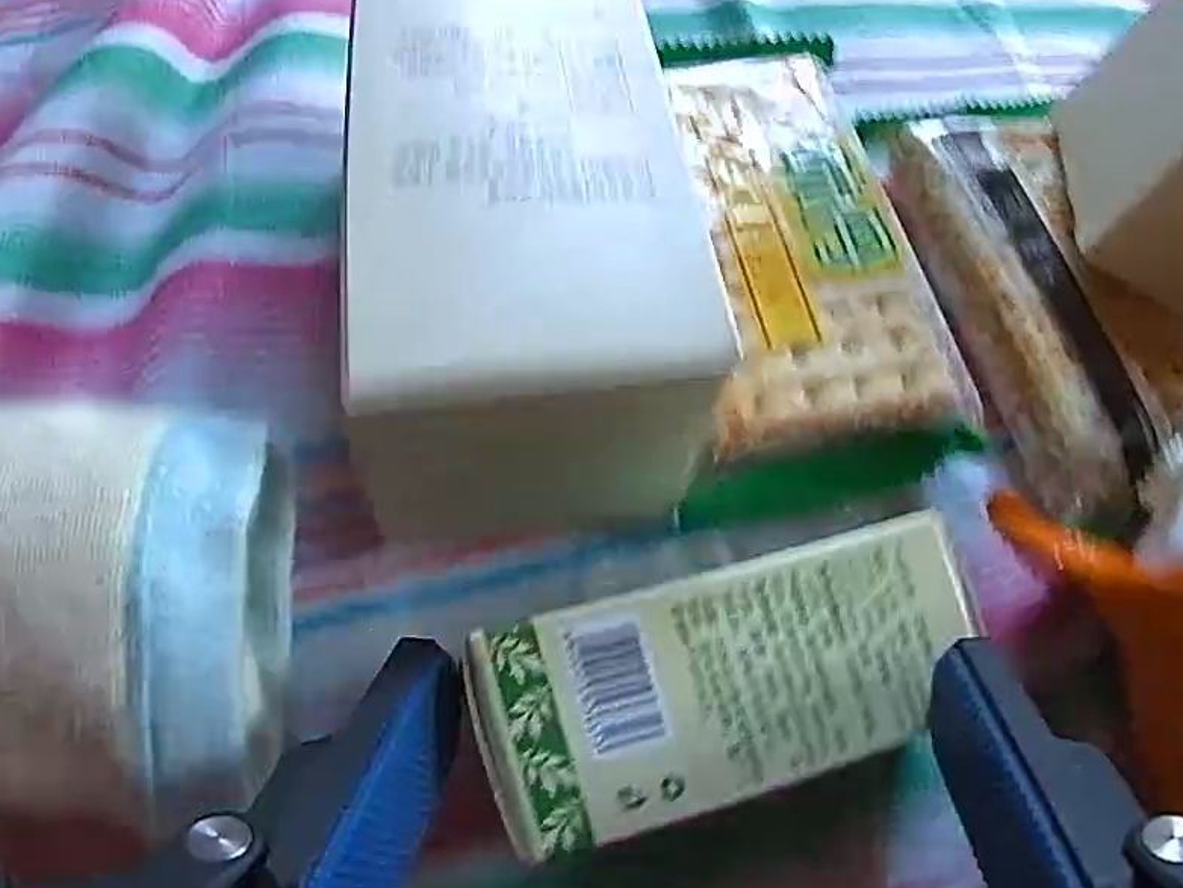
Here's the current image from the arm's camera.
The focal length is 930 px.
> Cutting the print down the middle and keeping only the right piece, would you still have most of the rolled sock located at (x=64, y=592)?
no
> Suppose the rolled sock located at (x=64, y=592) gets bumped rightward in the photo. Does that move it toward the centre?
yes
